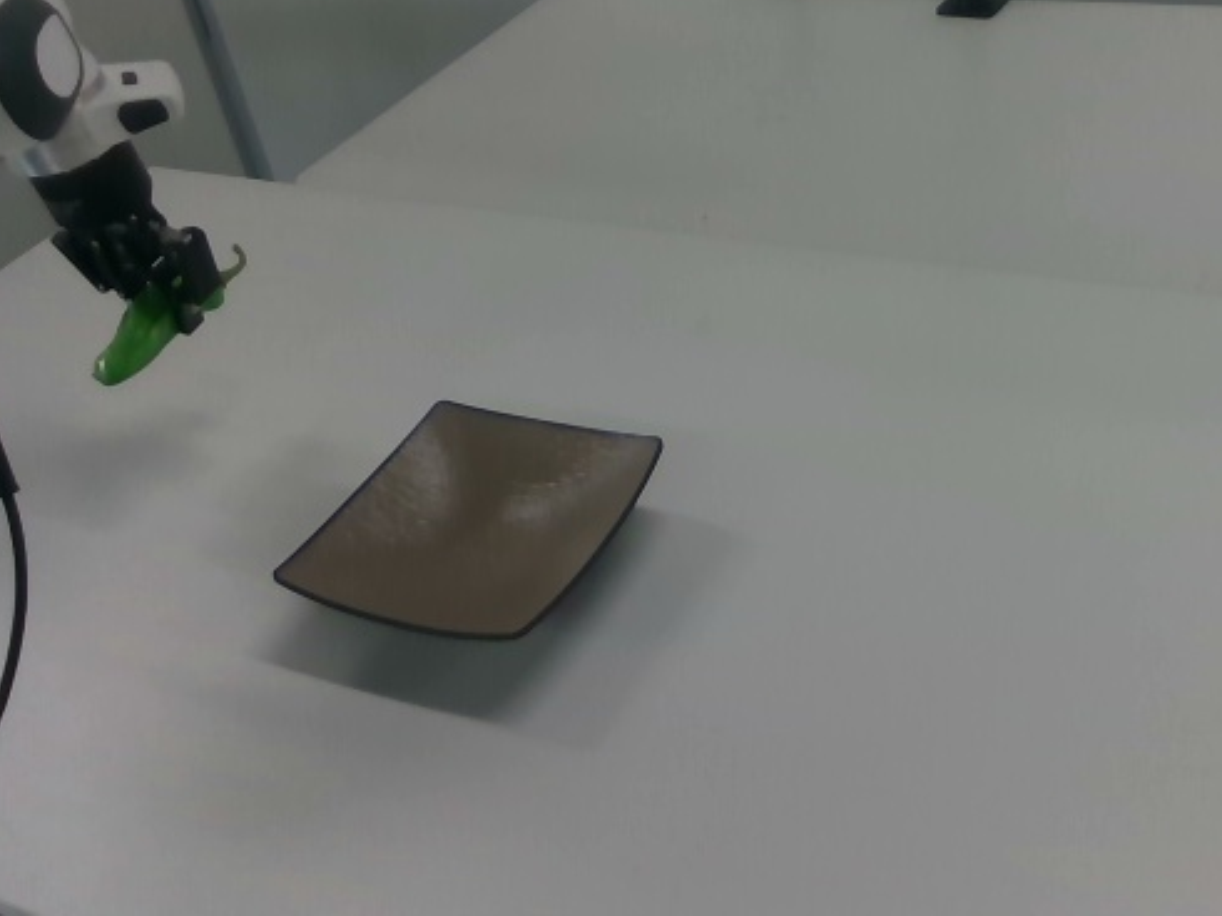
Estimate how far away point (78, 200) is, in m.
1.104
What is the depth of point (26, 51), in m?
0.958
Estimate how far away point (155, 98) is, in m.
1.093
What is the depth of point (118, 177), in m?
1.114
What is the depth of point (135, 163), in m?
1.132
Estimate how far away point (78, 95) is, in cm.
106.6
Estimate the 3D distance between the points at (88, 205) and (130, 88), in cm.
9.3
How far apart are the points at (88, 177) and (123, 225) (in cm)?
5.6
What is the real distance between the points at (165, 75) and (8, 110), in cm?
17.3
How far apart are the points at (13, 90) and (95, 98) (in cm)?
12.6
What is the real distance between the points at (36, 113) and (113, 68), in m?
0.158
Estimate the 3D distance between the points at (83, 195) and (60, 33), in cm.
14.4
